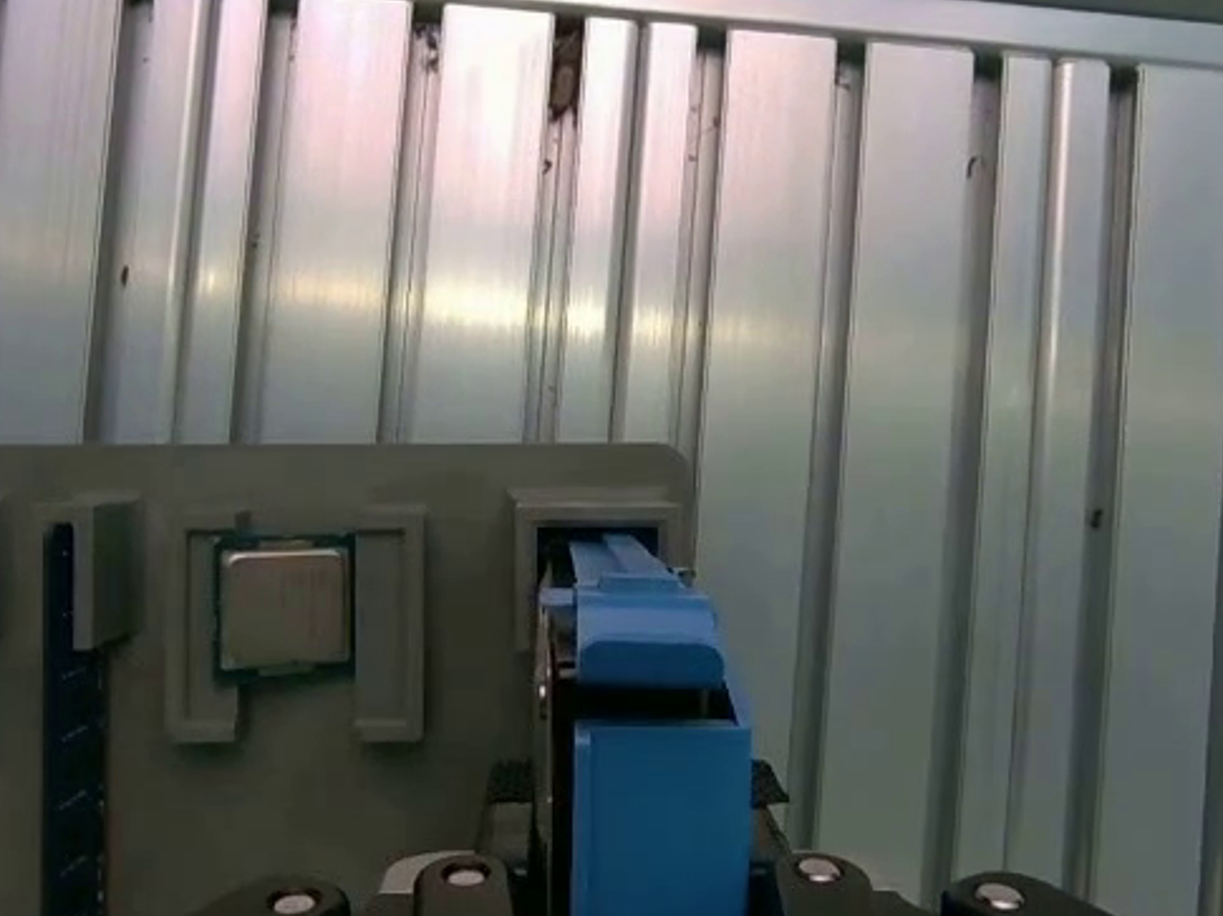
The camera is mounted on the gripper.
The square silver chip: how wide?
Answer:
About 1.2 inches across.
